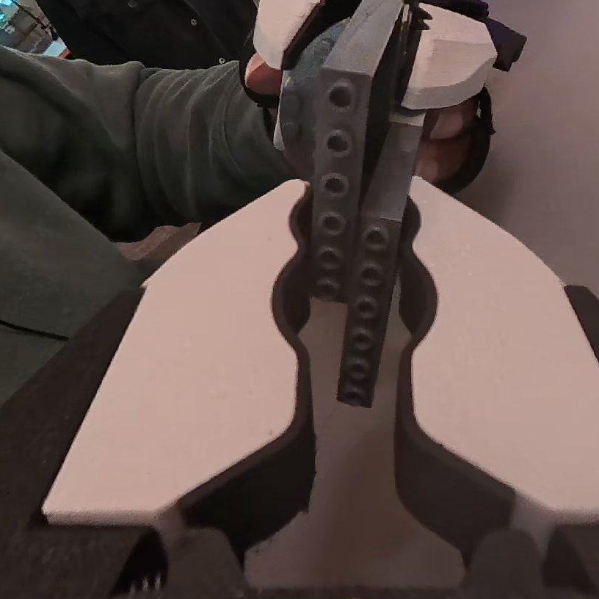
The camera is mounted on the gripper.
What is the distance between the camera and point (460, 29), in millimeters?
175 mm.
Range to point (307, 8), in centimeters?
15.2 cm.
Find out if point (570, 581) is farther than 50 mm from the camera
Yes.
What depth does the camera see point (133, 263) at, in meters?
0.374 m.
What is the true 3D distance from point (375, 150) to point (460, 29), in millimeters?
87 mm.
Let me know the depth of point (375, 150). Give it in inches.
4.7 in.
